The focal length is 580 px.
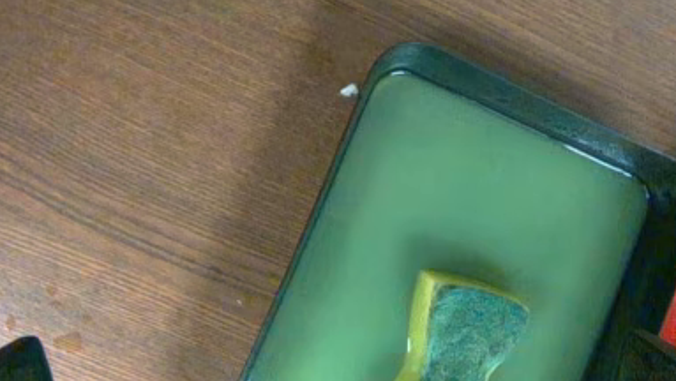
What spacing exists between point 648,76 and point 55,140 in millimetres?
338

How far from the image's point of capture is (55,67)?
0.30 meters

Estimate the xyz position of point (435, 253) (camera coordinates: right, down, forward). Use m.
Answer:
(0.053, 0.034, 0.315)

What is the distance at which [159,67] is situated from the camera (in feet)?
1.00

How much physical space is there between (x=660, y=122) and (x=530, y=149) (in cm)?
8.6

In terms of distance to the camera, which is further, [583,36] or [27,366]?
[583,36]

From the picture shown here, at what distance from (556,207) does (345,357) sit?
0.14 metres

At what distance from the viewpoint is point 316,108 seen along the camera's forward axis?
1.032 feet

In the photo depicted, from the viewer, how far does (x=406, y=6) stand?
322 mm

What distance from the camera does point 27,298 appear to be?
29.6 centimetres

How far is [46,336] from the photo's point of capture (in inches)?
11.70

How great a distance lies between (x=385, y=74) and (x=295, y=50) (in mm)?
52

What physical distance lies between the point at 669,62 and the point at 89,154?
33.8 centimetres

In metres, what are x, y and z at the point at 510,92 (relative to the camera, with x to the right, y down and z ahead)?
(0.090, -0.051, 0.296)

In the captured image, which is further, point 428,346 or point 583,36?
point 583,36

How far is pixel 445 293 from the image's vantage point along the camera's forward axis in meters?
0.29

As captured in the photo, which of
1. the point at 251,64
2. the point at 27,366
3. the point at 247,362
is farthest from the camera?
the point at 251,64

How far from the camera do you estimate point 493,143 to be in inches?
12.57

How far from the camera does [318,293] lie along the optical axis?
1.010 ft

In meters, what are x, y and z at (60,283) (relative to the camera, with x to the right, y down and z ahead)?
(-0.143, 0.048, 0.298)

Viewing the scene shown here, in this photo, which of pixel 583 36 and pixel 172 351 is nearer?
pixel 172 351

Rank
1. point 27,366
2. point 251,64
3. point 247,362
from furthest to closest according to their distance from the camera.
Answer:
point 251,64
point 247,362
point 27,366

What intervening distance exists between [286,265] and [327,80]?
10.4 centimetres
